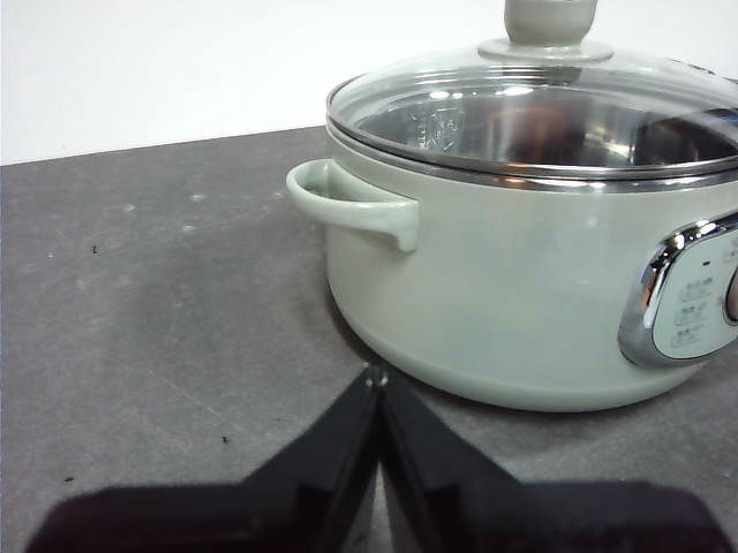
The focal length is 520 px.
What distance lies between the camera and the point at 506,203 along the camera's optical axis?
7.97 inches

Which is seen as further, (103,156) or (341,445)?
(103,156)

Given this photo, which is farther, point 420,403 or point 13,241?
point 13,241

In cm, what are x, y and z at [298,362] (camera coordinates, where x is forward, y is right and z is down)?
(31.4, -4.8, 5.1)

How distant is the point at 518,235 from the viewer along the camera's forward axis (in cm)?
20.7

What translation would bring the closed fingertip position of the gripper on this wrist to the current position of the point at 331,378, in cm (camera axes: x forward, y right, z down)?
(17.0, -2.7, 3.2)

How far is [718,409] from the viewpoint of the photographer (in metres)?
0.278

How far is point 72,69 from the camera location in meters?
0.606

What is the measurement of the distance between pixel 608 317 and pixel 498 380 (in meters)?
0.056

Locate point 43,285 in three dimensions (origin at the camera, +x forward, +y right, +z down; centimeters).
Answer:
(39.0, -24.8, 0.6)

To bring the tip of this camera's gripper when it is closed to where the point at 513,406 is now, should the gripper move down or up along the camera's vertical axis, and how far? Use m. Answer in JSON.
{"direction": "down", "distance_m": 0.036}

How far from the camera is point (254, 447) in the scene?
261 millimetres

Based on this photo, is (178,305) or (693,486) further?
(178,305)

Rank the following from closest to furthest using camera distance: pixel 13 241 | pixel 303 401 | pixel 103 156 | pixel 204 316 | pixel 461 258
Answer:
pixel 461 258 < pixel 303 401 < pixel 204 316 < pixel 13 241 < pixel 103 156

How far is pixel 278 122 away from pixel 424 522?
0.710 metres

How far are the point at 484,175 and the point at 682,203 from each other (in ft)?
0.243

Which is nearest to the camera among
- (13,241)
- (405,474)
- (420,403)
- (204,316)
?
(405,474)

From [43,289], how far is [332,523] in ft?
1.281

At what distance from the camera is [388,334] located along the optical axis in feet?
0.882

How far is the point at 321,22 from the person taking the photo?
26.66 inches

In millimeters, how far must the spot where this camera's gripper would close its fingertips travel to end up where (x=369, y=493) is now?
27

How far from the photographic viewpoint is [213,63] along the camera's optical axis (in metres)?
0.657

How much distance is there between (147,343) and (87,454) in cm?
8.5

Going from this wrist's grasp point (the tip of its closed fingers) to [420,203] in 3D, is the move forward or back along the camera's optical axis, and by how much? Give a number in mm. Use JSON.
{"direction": "forward", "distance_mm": 87}

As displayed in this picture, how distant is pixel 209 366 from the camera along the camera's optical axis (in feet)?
1.024

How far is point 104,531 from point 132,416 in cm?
25.4

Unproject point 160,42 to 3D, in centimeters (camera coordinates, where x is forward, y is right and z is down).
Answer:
(62.4, -25.7, -27.9)
